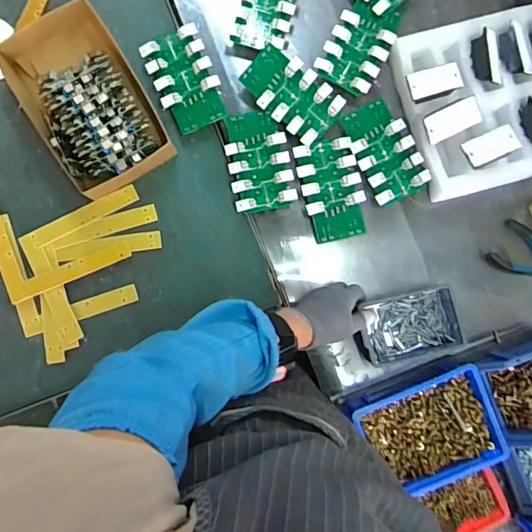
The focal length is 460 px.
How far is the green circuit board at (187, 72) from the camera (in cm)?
73.7
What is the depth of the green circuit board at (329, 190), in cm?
71.8
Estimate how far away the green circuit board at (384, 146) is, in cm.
72.4
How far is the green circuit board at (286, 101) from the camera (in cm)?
72.5
